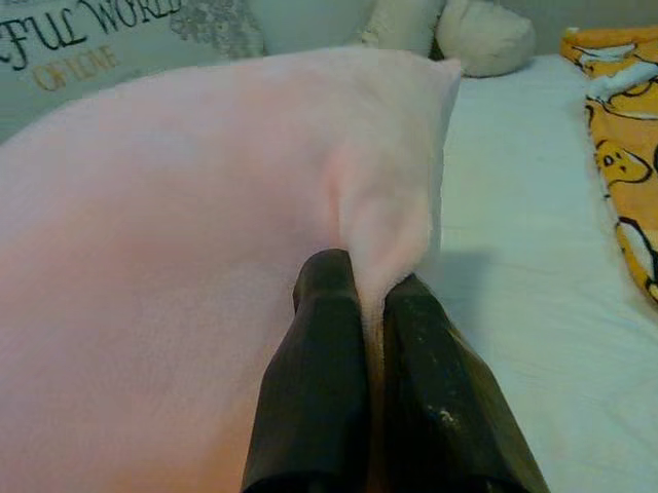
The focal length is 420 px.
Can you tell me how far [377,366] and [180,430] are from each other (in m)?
0.041

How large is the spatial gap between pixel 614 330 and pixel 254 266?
0.321m

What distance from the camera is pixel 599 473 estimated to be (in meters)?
0.238

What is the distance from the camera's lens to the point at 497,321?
1.117ft

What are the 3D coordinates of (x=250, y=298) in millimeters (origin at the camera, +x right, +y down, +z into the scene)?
(-19, 13, 99)

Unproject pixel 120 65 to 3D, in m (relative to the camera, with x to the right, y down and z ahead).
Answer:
(-0.415, -0.356, 0.824)

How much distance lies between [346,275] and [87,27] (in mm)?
923

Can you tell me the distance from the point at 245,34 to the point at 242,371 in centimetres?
126.8

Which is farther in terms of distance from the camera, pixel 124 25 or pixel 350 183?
pixel 124 25

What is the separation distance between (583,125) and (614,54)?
1.099 feet

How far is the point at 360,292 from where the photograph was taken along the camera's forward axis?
0.080 m

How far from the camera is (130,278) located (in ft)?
0.322

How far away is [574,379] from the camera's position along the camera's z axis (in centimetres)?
28.7

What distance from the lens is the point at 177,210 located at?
108 millimetres

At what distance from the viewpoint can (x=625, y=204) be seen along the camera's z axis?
1.363ft

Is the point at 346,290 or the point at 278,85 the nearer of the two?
the point at 346,290

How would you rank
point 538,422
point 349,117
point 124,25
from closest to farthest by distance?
1. point 349,117
2. point 538,422
3. point 124,25

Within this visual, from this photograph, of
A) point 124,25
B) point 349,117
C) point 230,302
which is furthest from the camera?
point 124,25

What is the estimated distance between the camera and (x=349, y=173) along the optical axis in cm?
11.2

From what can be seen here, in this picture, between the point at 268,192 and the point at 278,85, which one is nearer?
the point at 268,192

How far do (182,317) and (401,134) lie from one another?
0.278ft

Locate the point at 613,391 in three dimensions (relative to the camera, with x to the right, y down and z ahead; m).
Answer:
(0.189, 0.099, 0.275)

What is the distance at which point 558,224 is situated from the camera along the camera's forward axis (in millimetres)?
436
